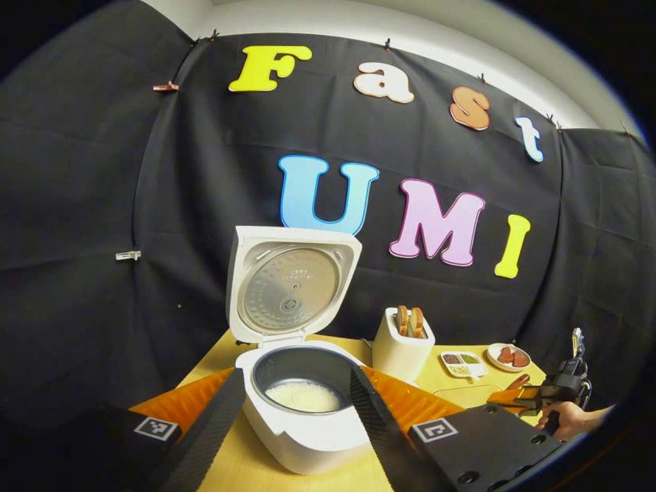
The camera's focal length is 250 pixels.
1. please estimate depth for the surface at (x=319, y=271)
~17.5in.
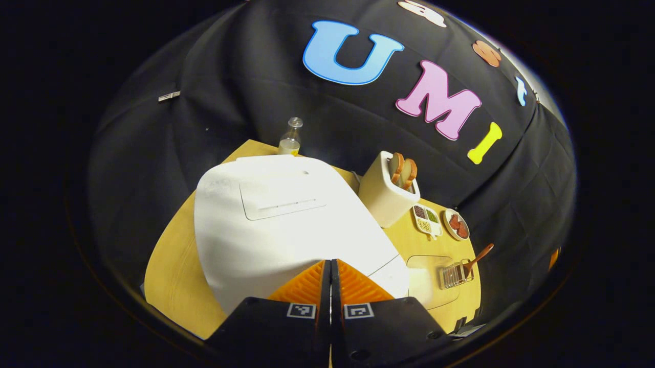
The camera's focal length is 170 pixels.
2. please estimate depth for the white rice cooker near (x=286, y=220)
~7.2in.
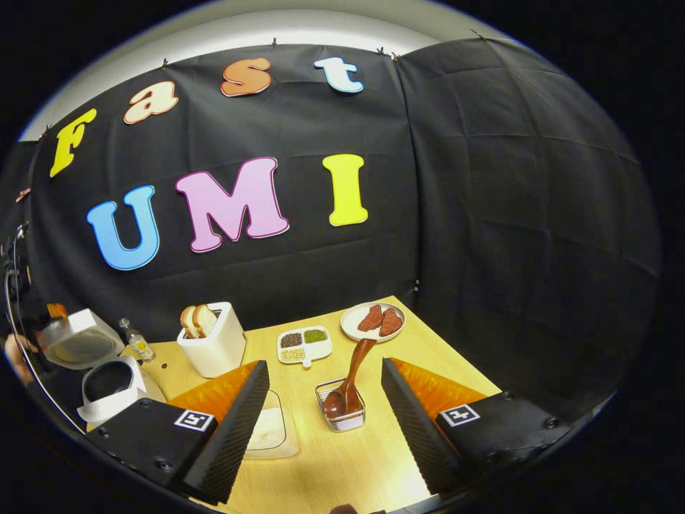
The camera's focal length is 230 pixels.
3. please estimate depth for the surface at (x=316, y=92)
~26.9in.
